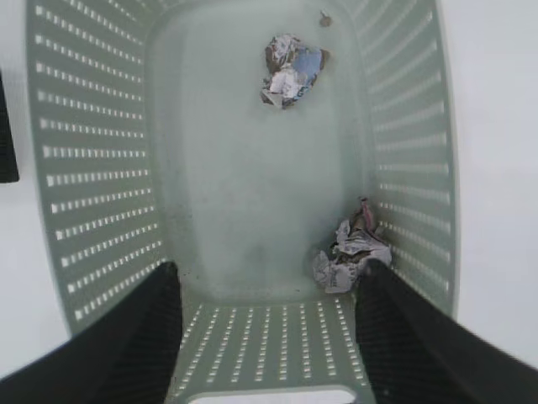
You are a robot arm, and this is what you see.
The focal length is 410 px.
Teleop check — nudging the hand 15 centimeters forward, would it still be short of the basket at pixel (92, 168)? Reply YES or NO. NO
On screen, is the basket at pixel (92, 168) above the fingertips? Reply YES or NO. YES.
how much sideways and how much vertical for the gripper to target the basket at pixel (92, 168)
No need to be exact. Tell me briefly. Roughly 8 centimeters to the left and 0 centimeters up.
